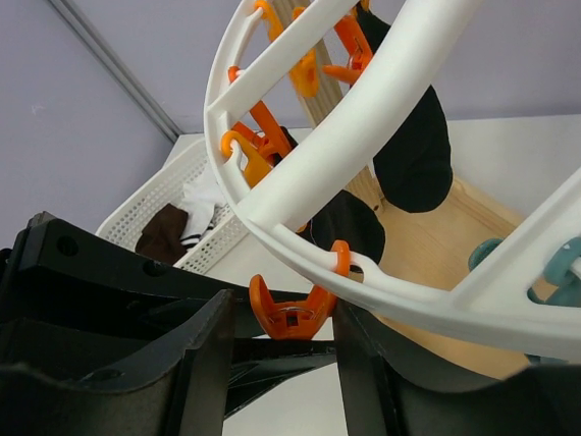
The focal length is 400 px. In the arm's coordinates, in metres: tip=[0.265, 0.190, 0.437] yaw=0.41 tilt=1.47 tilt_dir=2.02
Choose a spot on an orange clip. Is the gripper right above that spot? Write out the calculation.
Orange clip: pixel (298, 320)
Going straight down, the gripper lands at: (298, 315)
Error right in the image: about 0.000 m
Error up in the image: about -0.001 m
Image right, in the arm's axes = (cos(yaw), sin(yaw)) = (cos(0.41), sin(0.41)) = (0.917, 0.399)
Image up, in the arm's axes = (-sin(yaw), cos(yaw)) = (-0.399, 0.917)
Move = error right * image right + error up * image up = 0.000 * (0.917, 0.399) + (-0.001) * (-0.399, 0.917) = (0.000, -0.001) m
Target = tip + move = (0.265, 0.190) + (0.000, -0.001) = (0.265, 0.189) m
Length of the move = sqrt(0.000^2 + (-0.001)^2) = 0.001 m
Lined up (within 0.02 m)? 0.001 < 0.02, so yes
